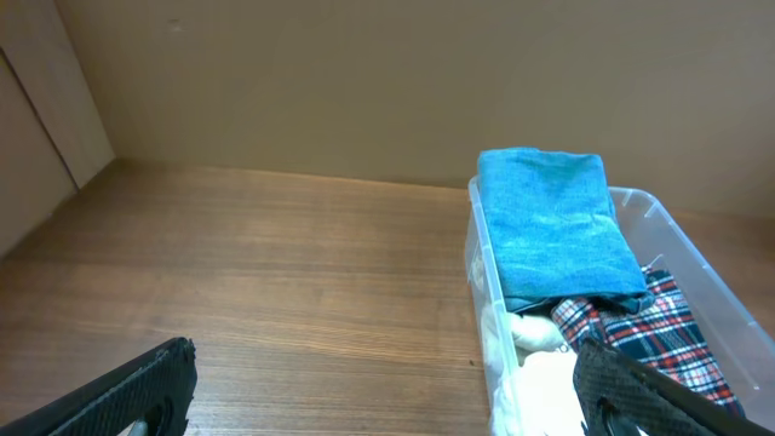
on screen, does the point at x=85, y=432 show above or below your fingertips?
In the image, the point at x=85, y=432 is below the fingertips.
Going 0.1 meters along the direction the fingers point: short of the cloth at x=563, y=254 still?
yes
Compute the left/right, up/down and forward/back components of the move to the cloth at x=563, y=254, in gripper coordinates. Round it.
Measured from the fingertips in gripper coordinates, the cloth at x=563, y=254 lies 0.21 meters to the right, 0.17 meters down and 0.33 meters forward.
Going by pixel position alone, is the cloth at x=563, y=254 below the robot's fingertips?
No.
